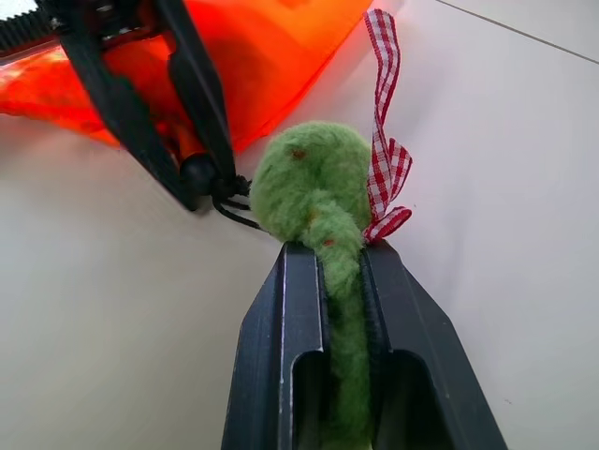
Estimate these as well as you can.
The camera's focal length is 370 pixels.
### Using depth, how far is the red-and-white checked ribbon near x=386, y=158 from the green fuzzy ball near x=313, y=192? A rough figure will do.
2 cm

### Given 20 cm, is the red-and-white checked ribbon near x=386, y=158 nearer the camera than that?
yes

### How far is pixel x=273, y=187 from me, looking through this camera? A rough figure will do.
9 cm

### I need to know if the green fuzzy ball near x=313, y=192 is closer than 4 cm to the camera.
no

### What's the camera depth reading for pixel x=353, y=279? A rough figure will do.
7 cm

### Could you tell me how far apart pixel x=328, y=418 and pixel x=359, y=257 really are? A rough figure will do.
3 cm

